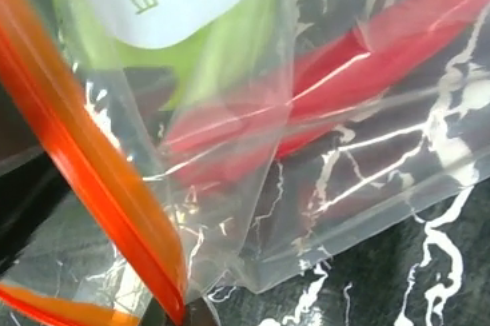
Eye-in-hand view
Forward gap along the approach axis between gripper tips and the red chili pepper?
Still 10.0 cm.
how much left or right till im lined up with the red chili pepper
6.5 cm to the right, roughly.
